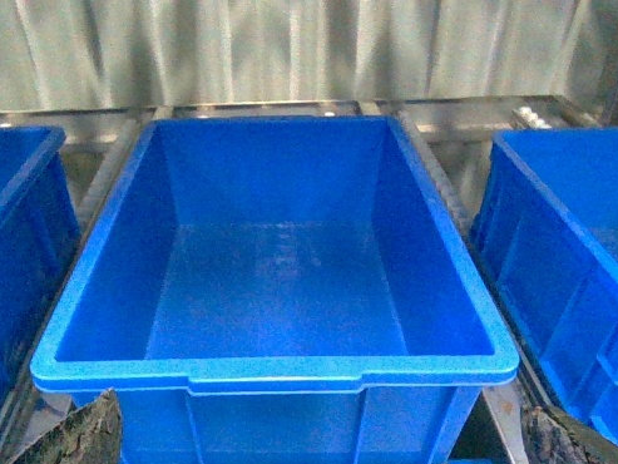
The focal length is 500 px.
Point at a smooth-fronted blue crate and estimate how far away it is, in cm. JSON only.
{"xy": [276, 297], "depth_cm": 67.0}
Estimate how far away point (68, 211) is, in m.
0.722
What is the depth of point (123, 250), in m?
0.507
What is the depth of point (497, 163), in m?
0.652
